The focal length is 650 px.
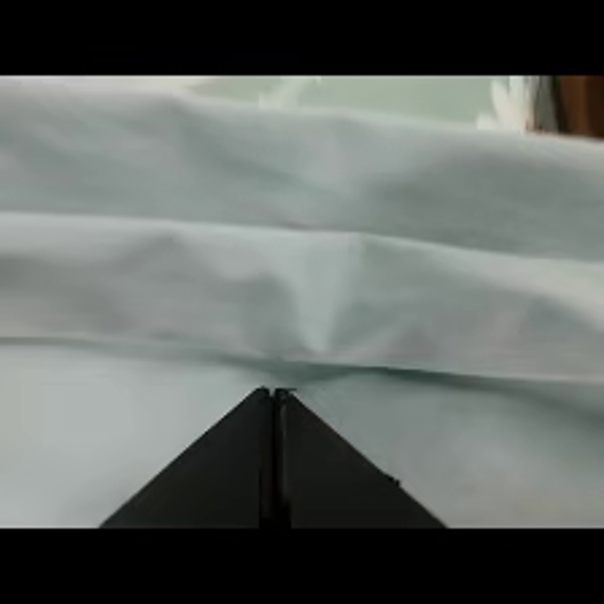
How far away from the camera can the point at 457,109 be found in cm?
34.3

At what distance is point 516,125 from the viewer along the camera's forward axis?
384 millimetres
